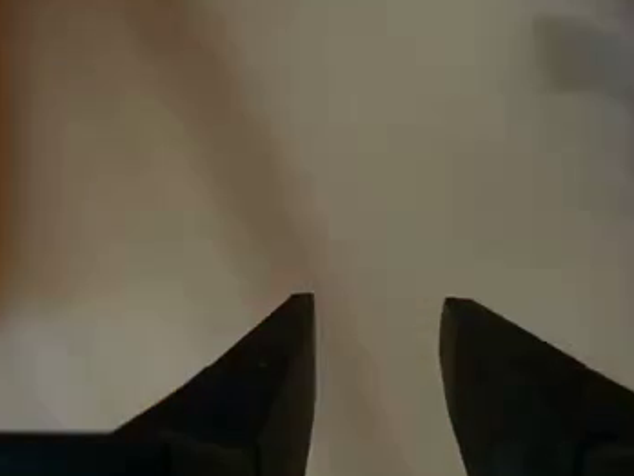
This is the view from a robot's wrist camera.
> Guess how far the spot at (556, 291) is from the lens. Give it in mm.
approximately 161 millimetres
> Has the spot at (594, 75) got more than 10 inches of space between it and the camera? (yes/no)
no
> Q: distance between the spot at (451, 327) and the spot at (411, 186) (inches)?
approximately 3.1 inches
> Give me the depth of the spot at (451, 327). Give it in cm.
approximately 9.6 centimetres
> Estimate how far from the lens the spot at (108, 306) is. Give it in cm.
approximately 21.8 centimetres
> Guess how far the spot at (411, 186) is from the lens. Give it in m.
approximately 0.169 metres
